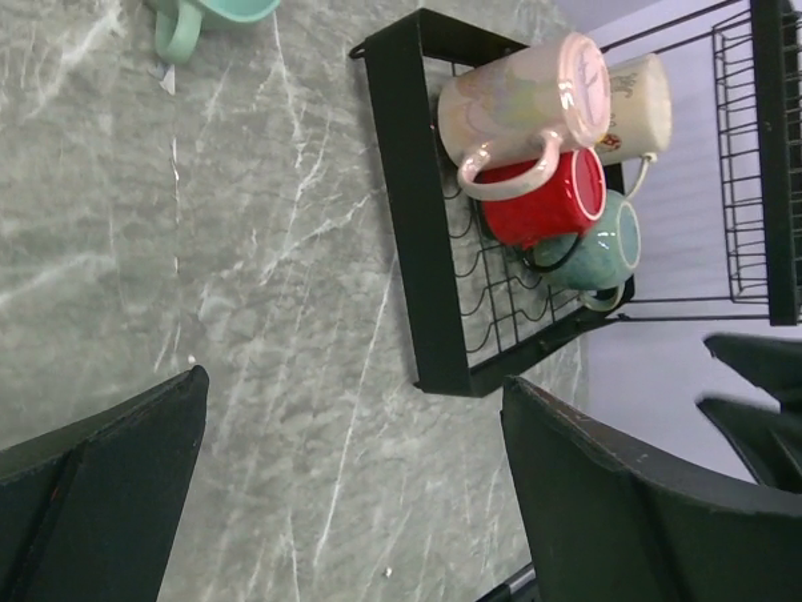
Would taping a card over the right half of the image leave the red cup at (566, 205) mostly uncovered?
no
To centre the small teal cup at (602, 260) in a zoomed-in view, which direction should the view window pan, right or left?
right
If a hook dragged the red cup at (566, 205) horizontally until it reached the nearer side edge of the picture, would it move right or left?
right
